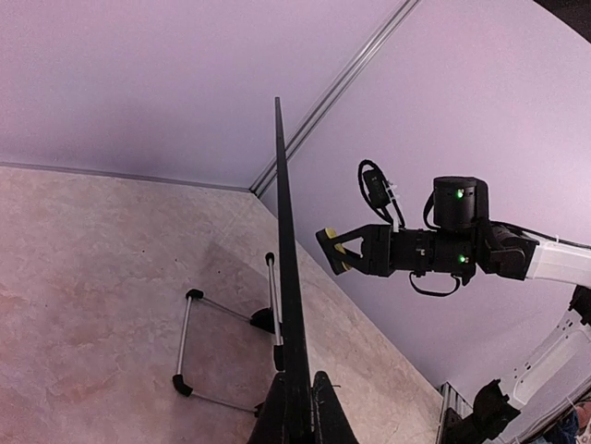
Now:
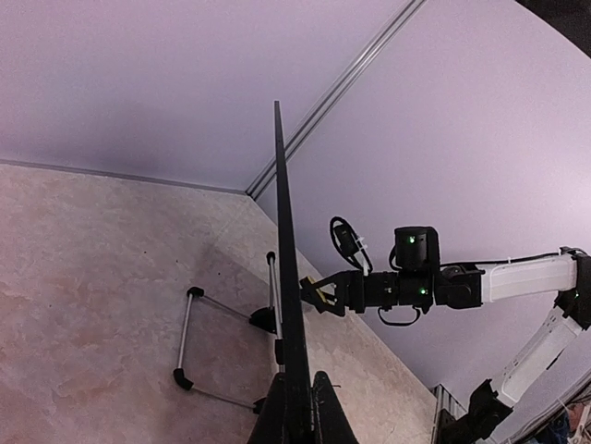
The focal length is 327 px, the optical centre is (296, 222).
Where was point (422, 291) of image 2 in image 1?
moved
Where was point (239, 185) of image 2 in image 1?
[243, 182]
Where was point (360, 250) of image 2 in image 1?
moved
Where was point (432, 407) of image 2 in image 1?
[438, 406]
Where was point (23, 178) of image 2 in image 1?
[22, 180]
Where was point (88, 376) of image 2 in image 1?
[82, 375]
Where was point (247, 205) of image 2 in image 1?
[250, 203]
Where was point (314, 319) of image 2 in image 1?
[317, 315]
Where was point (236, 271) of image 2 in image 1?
[237, 269]
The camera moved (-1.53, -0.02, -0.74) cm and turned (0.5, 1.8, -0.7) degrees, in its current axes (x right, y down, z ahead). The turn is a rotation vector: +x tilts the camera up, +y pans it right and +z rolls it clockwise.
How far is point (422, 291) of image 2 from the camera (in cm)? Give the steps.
In image 1: it moved, so can't triangulate
Depth by eye ≈ 47.8 cm
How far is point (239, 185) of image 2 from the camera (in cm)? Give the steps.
In image 1: (243, 182)
Lens distortion: small
Without the rotation = (243, 182) rotated by (-0.5, -1.8, 0.7) degrees = (233, 184)
Disparity in x = 233 - 239 = -6 px, too small to triangulate
Depth by eye ≈ 87.4 cm
